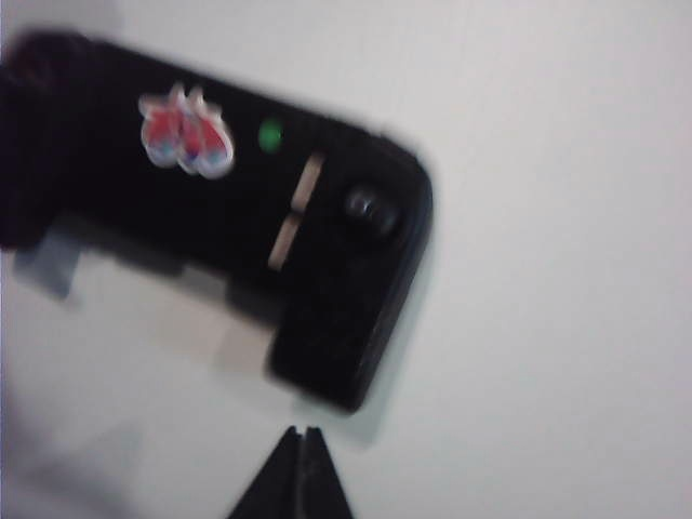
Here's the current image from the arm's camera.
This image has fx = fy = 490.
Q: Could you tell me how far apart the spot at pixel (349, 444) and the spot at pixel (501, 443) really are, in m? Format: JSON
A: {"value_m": 0.065}
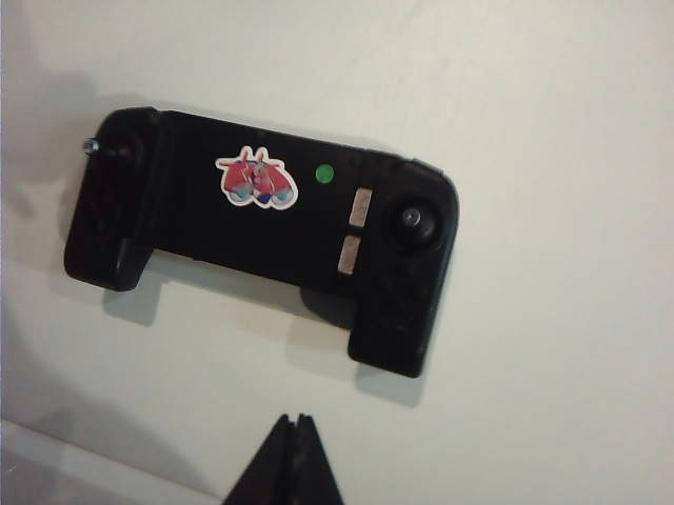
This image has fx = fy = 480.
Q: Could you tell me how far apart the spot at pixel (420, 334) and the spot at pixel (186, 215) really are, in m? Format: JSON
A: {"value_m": 0.144}
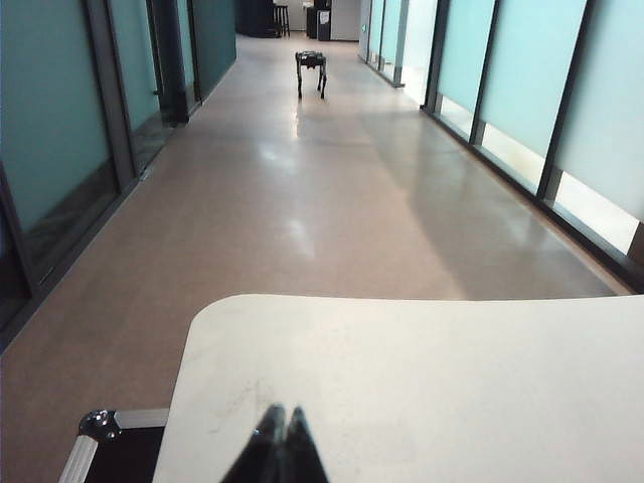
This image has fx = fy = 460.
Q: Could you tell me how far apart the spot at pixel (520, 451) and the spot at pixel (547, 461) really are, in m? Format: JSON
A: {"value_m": 0.016}
